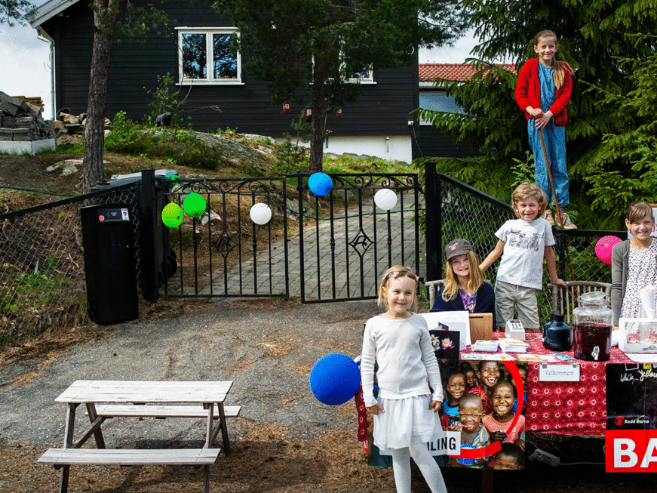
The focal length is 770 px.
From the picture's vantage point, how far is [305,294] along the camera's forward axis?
8658 mm

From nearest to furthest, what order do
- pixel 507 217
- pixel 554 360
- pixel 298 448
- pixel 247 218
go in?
pixel 554 360 → pixel 298 448 → pixel 507 217 → pixel 247 218

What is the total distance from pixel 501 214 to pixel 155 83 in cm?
1456

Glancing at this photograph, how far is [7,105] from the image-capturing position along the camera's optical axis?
16497 millimetres

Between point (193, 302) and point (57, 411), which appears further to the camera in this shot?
point (193, 302)

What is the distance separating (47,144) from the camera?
15772 millimetres

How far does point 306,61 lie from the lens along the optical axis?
13.9 meters

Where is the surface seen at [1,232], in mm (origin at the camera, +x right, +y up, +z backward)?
(-3847, 169, -9127)

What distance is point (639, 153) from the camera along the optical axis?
7798mm

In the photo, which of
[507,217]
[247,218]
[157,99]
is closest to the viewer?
[507,217]

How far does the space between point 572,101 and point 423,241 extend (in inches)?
112

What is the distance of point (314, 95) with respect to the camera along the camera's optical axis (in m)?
14.3

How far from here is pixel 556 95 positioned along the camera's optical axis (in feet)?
22.8

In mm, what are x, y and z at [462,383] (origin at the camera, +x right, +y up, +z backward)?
(671, -682, -3820)

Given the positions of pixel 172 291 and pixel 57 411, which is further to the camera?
pixel 172 291

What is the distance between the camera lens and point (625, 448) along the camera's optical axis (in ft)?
12.5

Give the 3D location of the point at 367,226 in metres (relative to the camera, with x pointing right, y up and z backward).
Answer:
(0.70, 0.36, -13.66)

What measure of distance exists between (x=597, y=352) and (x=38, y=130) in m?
14.4

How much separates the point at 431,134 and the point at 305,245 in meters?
13.5

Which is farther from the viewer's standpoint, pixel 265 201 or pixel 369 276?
pixel 265 201

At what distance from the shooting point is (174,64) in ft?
65.8

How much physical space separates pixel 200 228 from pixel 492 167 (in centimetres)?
469

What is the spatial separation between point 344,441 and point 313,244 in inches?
271
